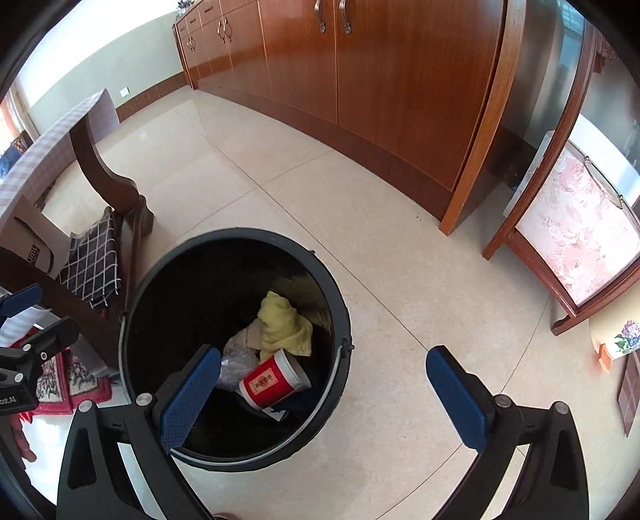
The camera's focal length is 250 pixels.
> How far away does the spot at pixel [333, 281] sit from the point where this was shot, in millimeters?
221 mm
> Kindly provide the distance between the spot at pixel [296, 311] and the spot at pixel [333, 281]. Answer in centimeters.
14.2 cm
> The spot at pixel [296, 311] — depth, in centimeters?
34.7 cm
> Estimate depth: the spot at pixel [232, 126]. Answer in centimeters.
90.1 cm
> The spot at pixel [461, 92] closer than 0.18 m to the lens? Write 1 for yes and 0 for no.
0
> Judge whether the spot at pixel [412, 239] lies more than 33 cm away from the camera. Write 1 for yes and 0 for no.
1
